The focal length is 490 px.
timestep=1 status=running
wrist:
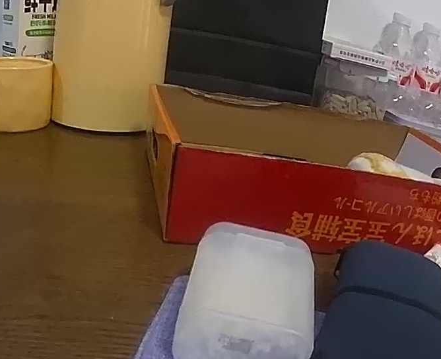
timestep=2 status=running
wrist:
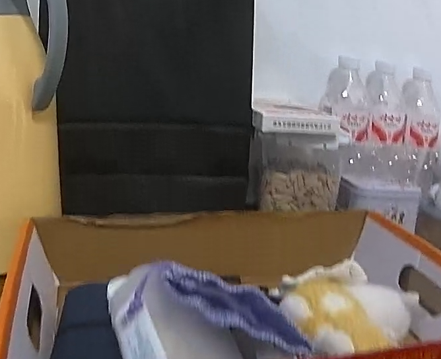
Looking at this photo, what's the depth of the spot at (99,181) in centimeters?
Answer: About 58 centimeters.
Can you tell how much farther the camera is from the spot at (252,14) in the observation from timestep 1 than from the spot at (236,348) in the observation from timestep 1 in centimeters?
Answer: Around 47 centimeters, I think.
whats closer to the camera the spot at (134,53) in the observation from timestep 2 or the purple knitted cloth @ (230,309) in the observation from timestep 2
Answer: Pretty sure it's the purple knitted cloth @ (230,309) in the observation from timestep 2.
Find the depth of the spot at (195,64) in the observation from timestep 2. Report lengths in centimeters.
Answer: It's roughly 57 centimeters from the lens.
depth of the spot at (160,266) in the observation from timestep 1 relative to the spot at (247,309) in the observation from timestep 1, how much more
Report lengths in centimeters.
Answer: Around 10 centimeters, I think.
